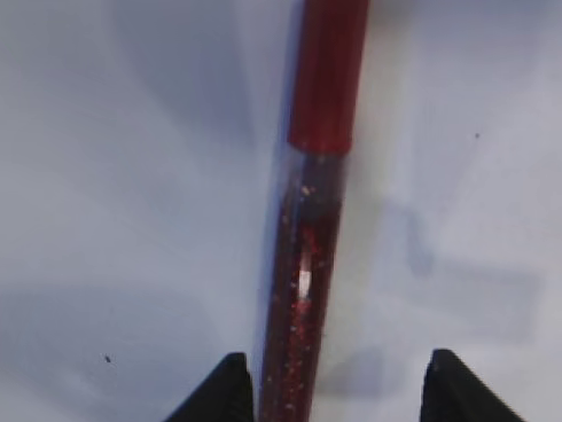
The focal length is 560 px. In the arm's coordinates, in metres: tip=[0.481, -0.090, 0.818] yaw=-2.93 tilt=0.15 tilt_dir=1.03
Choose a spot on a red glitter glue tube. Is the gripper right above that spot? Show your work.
Red glitter glue tube: pixel (335, 18)
Spot straight below the gripper: (343, 291)
Offset right in the image ≈ -0.003 m
Offset up in the image ≈ 0.066 m
Image right, in the arm's axes = (cos(yaw), sin(yaw)) = (cos(-2.93), sin(-2.93)) = (-0.978, -0.210)
Image up, in the arm's axes = (-sin(yaw), cos(yaw)) = (0.210, -0.978)
Move = offset right * image right + offset up * image up = -0.003 * (-0.978, -0.210) + 0.066 * (0.210, -0.978) = (0.017, -0.064) m
Goal = tip + move = (0.481, -0.090) + (0.017, -0.064) = (0.498, -0.154) m
Length of the move = sqrt(0.017^2 + (-0.064)^2) = 0.066 m
Lined up (within 0.02 m)? 0.066 >= 0.02, so no
